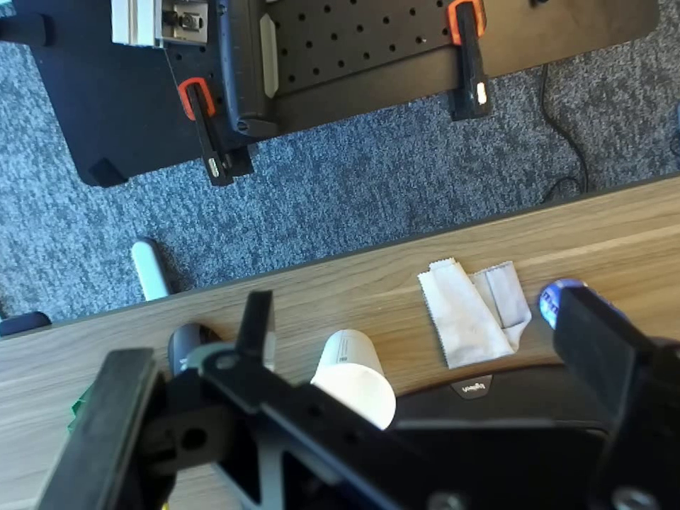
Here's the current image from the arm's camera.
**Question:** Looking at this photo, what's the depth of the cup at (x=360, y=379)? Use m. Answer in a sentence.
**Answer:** Looking through the camera, the cup at (x=360, y=379) is about 0.499 m away.

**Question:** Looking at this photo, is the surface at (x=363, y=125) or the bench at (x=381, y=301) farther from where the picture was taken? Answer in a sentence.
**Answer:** Between the surface at (x=363, y=125) and the bench at (x=381, y=301), the more distant from the lens is the surface at (x=363, y=125).

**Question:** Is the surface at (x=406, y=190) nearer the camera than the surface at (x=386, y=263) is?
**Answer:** nope

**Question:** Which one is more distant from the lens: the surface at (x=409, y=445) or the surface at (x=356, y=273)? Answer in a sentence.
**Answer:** As for the surface at (x=409, y=445) and the surface at (x=356, y=273), the farther away is the surface at (x=356, y=273).

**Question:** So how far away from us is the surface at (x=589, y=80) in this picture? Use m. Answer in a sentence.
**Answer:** Along the camera's viewing axis, the surface at (x=589, y=80) is 1.195 m out.

